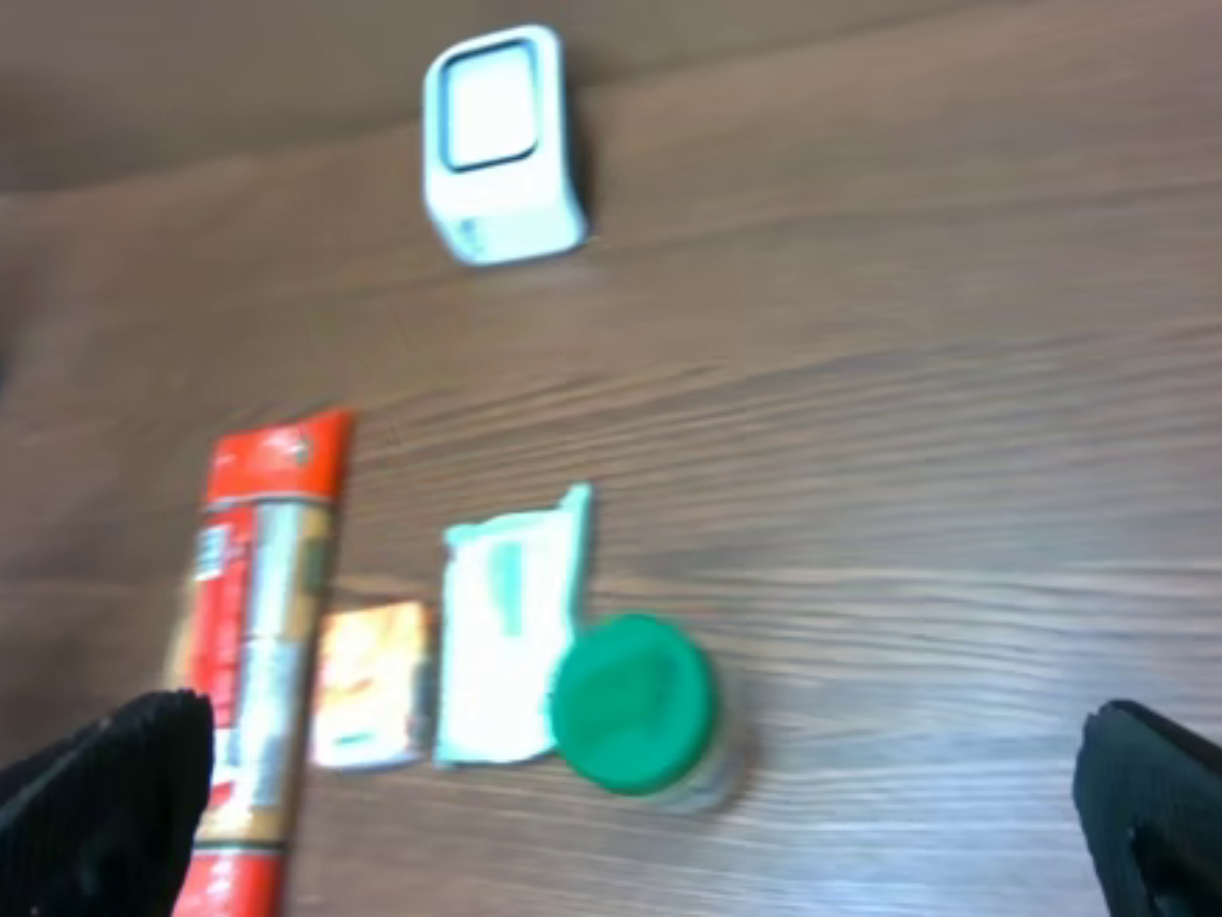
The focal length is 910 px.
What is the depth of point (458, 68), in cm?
57.2
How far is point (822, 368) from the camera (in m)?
0.48
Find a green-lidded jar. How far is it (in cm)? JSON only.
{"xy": [646, 730], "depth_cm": 33.6}
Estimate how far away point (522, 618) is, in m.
0.44
